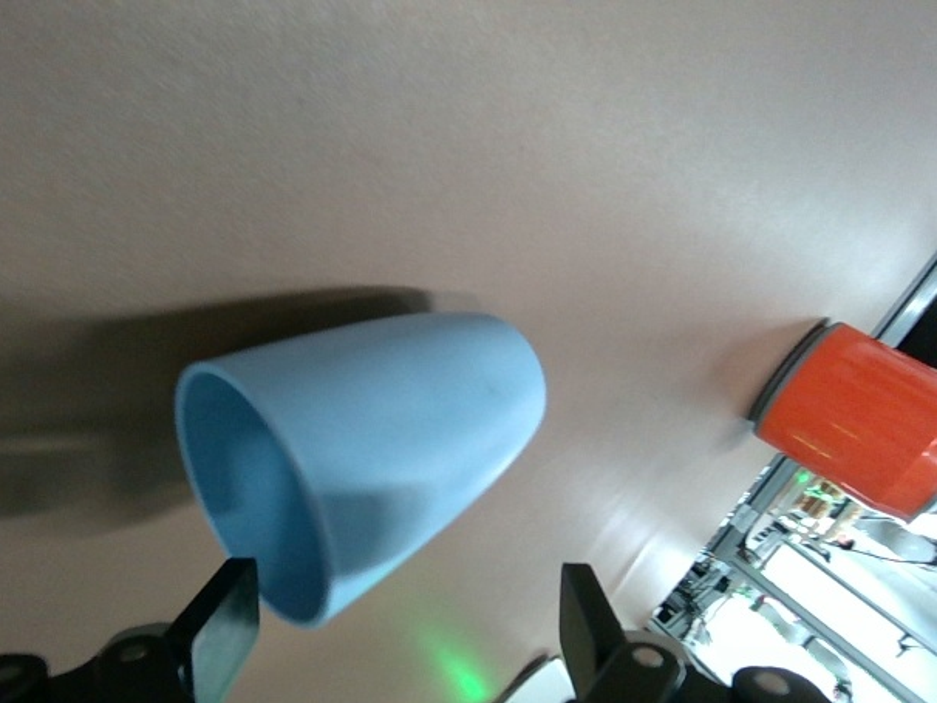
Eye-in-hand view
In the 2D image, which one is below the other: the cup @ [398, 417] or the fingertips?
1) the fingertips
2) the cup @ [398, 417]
1)
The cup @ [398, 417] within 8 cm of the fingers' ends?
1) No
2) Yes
2)
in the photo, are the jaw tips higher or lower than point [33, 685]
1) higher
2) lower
1)
